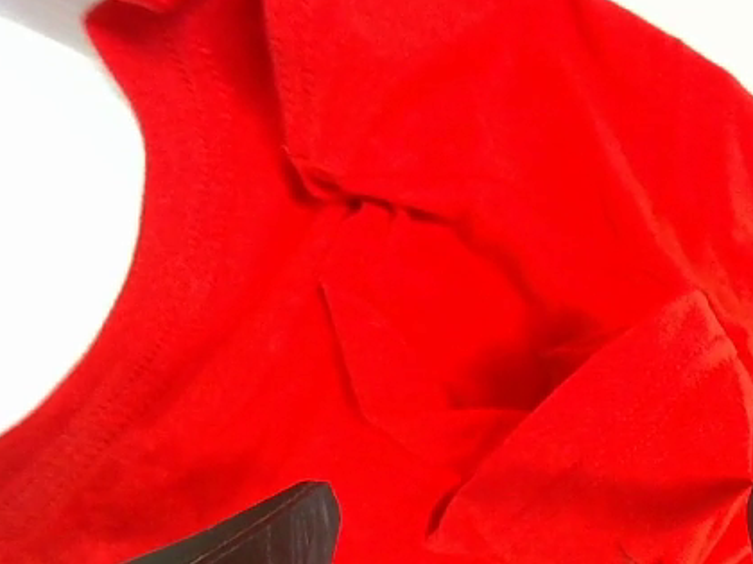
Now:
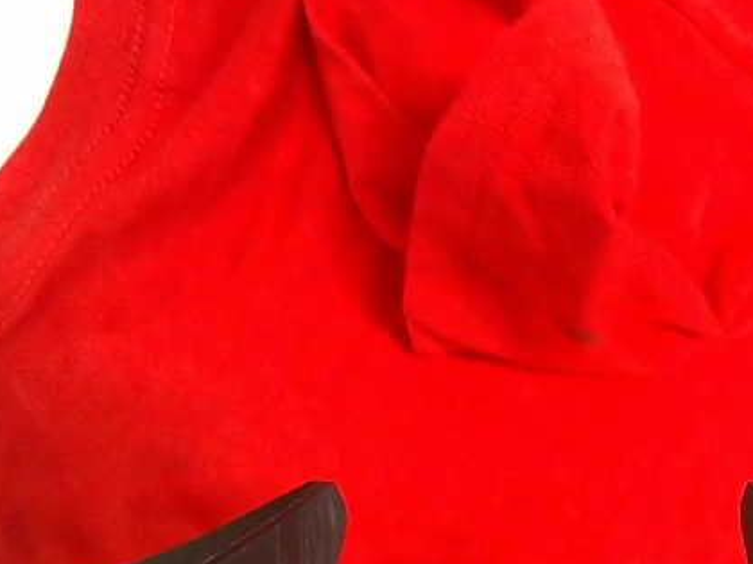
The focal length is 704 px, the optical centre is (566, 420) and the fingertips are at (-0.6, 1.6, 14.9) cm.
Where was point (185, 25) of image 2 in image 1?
[214, 292]
